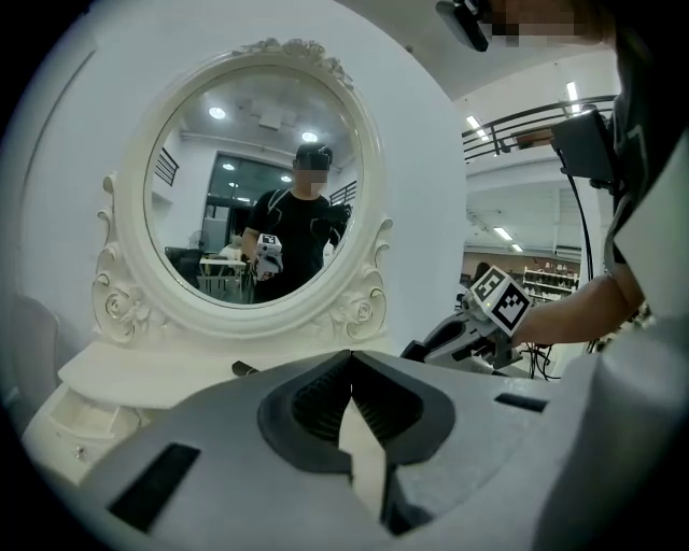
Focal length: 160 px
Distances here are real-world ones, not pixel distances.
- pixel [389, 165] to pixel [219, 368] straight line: 58 cm
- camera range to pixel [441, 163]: 51 cm
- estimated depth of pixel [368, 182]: 35 cm
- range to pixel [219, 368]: 22 cm
